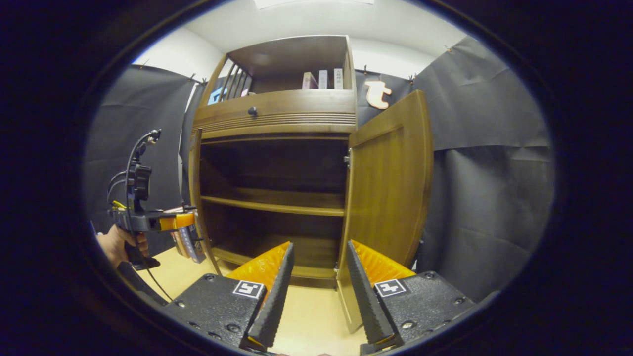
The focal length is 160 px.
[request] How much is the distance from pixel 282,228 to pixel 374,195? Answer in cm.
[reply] about 68.8 cm
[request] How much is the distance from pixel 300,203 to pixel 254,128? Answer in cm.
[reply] about 29.1 cm
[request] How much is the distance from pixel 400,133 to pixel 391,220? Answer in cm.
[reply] about 10.7 cm
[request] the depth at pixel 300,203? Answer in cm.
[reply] about 49.6 cm
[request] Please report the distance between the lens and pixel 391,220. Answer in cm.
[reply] about 16.0 cm
